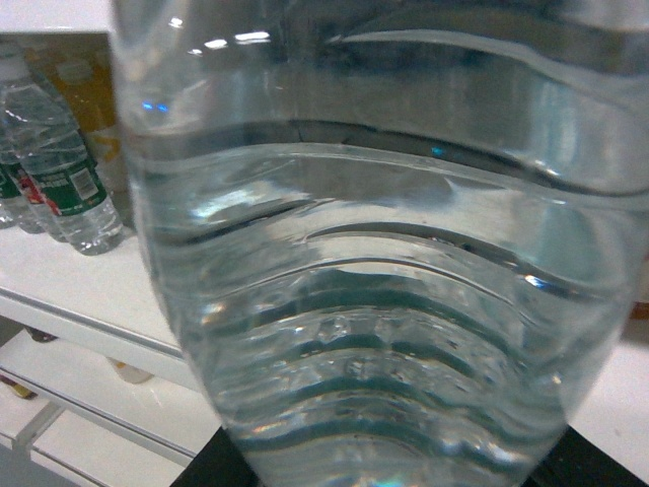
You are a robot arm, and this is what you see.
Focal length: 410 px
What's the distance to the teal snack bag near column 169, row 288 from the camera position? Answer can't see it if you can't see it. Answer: can't see it
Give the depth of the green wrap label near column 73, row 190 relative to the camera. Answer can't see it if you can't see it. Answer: about 42.6 cm
